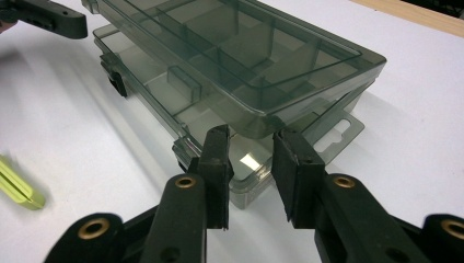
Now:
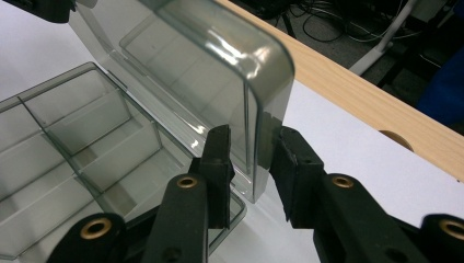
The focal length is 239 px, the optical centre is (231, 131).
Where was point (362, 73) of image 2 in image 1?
hidden
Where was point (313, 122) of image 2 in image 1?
[415, 42]
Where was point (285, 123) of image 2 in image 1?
[384, 43]
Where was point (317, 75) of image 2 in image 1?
[406, 17]
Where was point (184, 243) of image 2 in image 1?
on the gripper
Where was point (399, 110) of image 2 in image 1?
out of view
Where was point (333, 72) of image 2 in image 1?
[423, 15]
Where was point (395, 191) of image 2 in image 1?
out of view
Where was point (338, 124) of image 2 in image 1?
[444, 43]
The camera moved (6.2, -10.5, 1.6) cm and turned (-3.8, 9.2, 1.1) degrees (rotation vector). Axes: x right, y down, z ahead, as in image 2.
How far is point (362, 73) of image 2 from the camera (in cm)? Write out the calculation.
Match in image 1: hidden, so can't triangulate
Depth by eye: about 133.2 cm
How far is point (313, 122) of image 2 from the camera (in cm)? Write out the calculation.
Match in image 1: (415, 42)
Lens distortion: small
With the camera's turn undone = (415, 42) rotated by (3.8, -9.2, -1.1) degrees = (362, 31)
Disparity in y = 31 - 122 = -91 px
Pixels from centre = 31 - 131 = -100 px
Depth = (focal length * move down - pixels from centre * move ahead) / disparity = (239 * (-10.5) - (-100) * 1.6) / (-91) = (-2509.5 - (-160)) / (-91) = -2349.5 / (-91) = 25.8 cm
